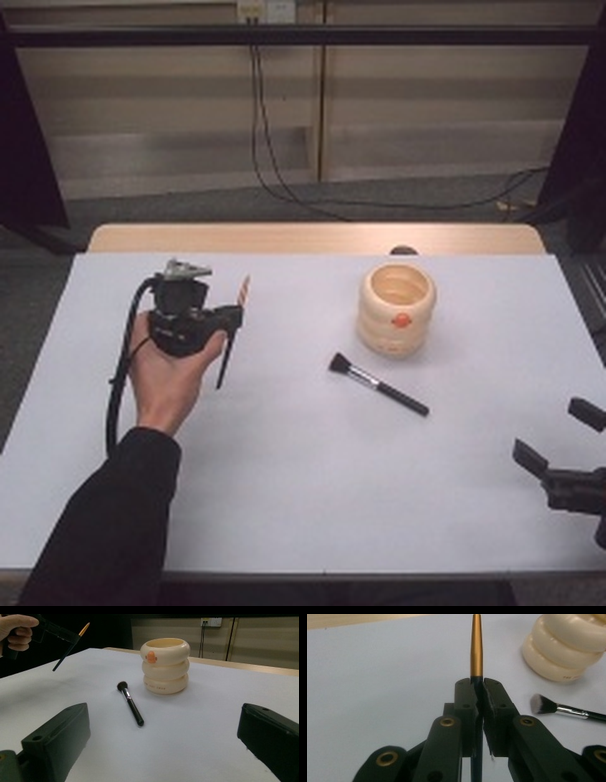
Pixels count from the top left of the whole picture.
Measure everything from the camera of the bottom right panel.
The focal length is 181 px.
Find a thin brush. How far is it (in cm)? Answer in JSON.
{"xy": [476, 645], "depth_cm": 8.9}
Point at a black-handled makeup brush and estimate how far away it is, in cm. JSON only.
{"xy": [574, 710], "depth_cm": 23.8}
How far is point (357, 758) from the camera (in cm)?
17.3
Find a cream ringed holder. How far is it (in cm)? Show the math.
Position in the image: (572, 640)
Opposite edges: (538, 618), (602, 655)
Apparent span = sqrt((602 - 538)^2 + (655 - 618)^2) = 74 px
True span ≈ 9.5 cm
Depth = focal length * true span / apparent span = 181 * 9.5 / 74 = 23.2 cm
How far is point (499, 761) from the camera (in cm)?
19.4
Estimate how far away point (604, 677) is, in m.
0.304
